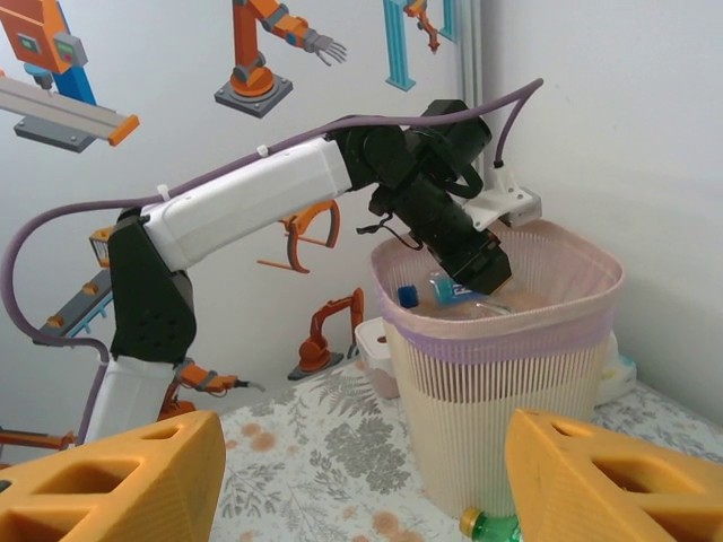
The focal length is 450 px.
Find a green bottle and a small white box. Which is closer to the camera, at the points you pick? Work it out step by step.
Green bottle: at (478, 525), depth: about 48.9 cm
Small white box: at (369, 333), depth: about 79.0 cm
Comparison: 48.9 < 79.0
Answer: green bottle
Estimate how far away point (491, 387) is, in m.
0.430
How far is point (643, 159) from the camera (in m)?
0.645
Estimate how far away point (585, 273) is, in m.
0.516
